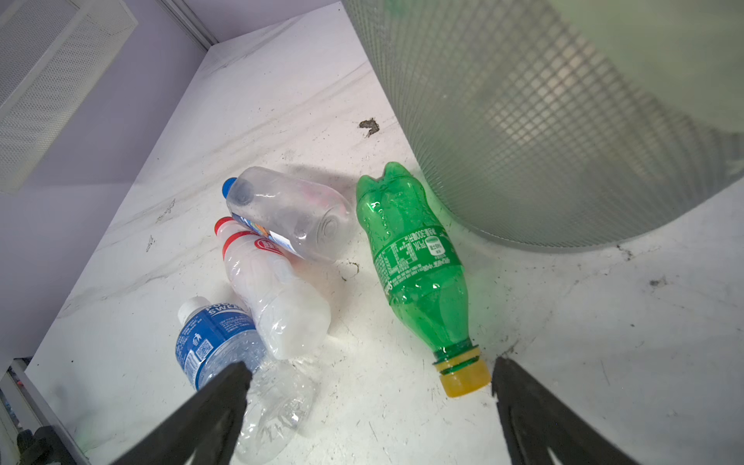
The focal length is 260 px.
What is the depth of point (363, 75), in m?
0.367
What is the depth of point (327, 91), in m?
0.386
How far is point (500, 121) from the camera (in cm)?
11.0
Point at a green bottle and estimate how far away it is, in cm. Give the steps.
Location: (417, 262)
Edges: (385, 295), (461, 264)
Size in pixels = √((461 − 385)² + (295 − 264)²) = 82 px
Physical size ≈ 5.4 cm
Depth = focal length × physical size ÷ size in pixels = 260 × 5.4 ÷ 82 = 17.1 cm
